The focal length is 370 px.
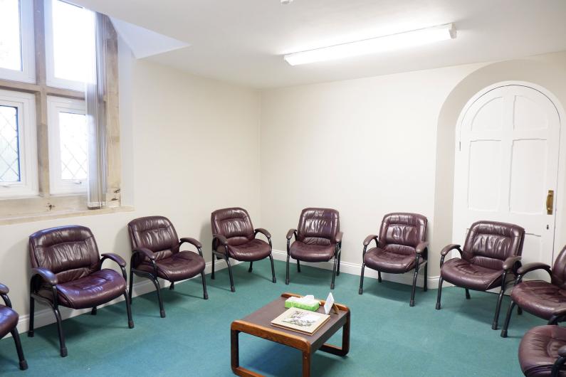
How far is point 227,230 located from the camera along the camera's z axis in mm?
4664

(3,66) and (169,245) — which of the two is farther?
(169,245)

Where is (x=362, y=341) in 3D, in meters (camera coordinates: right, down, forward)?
(0.65, 1.25, 3.03)

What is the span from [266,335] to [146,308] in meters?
1.78

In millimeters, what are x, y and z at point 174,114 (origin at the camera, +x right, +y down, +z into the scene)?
(-1275, -862, 4336)

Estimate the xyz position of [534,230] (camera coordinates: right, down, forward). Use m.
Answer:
(2.68, 0.44, 3.95)

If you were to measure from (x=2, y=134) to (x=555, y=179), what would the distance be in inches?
211

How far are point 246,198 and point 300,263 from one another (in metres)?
1.25

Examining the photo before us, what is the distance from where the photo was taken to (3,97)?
3291 mm

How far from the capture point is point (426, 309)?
3.71 m

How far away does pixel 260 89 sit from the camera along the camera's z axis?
559cm

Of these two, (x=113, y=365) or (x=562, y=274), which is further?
(x=562, y=274)

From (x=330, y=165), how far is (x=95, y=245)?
301 centimetres

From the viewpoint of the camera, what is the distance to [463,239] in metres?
4.41

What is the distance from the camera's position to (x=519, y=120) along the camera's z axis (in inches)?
156

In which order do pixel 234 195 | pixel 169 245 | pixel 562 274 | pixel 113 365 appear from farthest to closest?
1. pixel 234 195
2. pixel 169 245
3. pixel 562 274
4. pixel 113 365

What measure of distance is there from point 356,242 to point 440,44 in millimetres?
2577

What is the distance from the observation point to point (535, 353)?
2.09 m

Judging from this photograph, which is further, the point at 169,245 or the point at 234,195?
the point at 234,195

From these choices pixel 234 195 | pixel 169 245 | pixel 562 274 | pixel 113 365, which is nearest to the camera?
pixel 113 365

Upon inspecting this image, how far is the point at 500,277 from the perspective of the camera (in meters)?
3.32

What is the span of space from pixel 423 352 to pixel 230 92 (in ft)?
12.8

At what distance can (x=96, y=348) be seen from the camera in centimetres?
287
